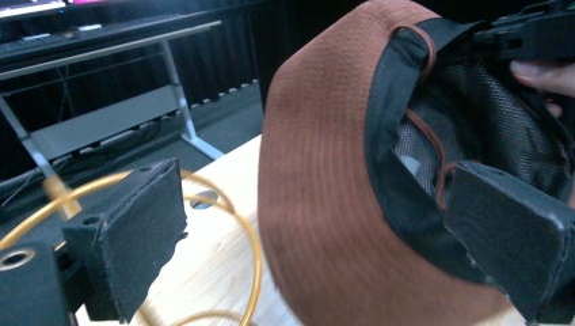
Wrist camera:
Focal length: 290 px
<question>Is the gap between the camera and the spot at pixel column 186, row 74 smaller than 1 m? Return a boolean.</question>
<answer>False</answer>
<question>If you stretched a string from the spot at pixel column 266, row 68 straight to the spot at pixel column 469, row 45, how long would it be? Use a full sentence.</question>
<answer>The real-world distance between the spot at pixel column 266, row 68 and the spot at pixel column 469, row 45 is approximately 1.335 m.</answer>
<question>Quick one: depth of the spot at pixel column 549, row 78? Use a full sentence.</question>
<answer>From the lens, the spot at pixel column 549, row 78 is about 0.192 m away.</answer>
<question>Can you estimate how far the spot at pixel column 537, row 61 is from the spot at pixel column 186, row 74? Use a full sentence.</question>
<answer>The segment joining the spot at pixel column 186, row 74 and the spot at pixel column 537, row 61 has a length of 2.274 m.</answer>
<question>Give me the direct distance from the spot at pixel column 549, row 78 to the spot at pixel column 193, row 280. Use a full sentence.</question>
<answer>A string stretched from the spot at pixel column 549, row 78 to the spot at pixel column 193, row 280 would measure 0.410 m.</answer>
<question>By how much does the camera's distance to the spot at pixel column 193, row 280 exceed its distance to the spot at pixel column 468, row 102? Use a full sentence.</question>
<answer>The depth gap between the spot at pixel column 468, row 102 and the farther spot at pixel column 193, row 280 is 0.166 m.</answer>
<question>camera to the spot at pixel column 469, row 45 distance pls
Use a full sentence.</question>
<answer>Measured from the camera, the spot at pixel column 469, row 45 is 0.212 m away.</answer>
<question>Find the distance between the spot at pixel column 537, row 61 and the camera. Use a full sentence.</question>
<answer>In camera coordinates, the spot at pixel column 537, row 61 has a depth of 0.196 m.</answer>
